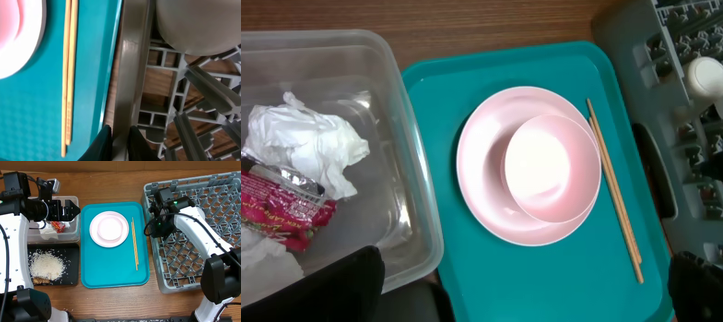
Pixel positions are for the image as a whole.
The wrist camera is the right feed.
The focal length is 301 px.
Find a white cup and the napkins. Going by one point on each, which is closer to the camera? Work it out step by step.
White cup: pixel (707, 77), depth ≈ 36.1 cm
Napkins: pixel (307, 147), depth ≈ 24.9 cm
Comparison: 24.9 < 36.1
Closer to the camera: napkins
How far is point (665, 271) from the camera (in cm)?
42.8
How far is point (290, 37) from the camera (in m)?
0.200
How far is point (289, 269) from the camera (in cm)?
24.8
